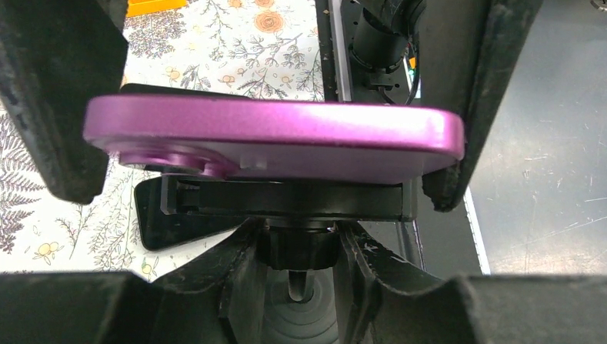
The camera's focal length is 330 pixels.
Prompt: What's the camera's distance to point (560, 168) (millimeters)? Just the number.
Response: 377

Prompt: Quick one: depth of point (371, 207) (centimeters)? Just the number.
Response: 10

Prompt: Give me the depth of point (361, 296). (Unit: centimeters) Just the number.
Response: 9

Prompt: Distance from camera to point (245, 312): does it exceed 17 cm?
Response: no

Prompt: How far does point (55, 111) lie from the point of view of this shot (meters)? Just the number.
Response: 0.07

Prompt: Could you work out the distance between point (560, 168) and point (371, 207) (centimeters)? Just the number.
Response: 39

